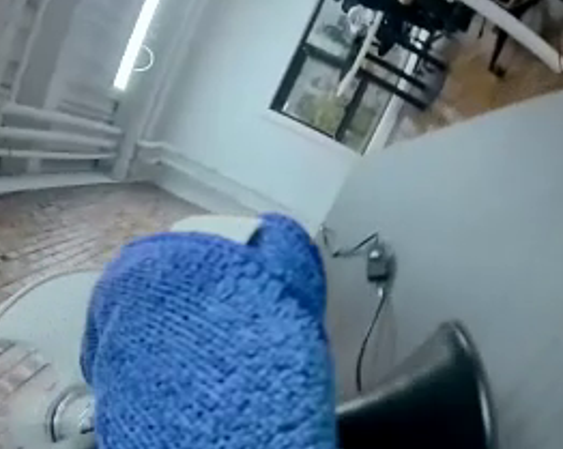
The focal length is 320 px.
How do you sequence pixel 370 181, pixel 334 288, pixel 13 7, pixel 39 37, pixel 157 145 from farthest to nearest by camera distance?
pixel 157 145 > pixel 39 37 > pixel 13 7 > pixel 370 181 > pixel 334 288

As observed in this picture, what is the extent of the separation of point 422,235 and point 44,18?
2.785 meters

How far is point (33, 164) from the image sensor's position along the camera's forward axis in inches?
82.28

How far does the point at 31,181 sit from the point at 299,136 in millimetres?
2872

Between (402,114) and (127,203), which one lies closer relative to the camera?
(127,203)

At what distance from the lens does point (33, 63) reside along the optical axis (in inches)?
73.27

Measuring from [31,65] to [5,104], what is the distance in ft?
2.124

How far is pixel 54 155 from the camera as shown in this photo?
210.7 cm

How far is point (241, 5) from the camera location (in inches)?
141.46

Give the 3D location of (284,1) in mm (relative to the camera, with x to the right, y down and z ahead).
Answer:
(176, -2610, 3618)

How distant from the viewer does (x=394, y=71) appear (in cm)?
323.9

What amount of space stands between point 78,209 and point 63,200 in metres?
0.151

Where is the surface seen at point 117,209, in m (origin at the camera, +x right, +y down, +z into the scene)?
(-1.248, -0.146, 2.291)

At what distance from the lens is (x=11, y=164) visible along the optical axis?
6.529ft

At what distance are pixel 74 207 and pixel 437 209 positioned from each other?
7.127 feet

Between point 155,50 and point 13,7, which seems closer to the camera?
point 13,7

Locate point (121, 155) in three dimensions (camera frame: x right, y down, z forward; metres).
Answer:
(-1.663, -0.791, 3.186)

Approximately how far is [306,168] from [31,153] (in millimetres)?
2883

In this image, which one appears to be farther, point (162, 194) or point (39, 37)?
point (162, 194)

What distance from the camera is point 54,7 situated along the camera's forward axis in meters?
1.811

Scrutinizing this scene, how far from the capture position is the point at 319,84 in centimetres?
395.0

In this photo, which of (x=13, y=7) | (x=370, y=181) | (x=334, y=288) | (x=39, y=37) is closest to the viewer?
(x=334, y=288)

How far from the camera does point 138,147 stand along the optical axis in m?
3.248
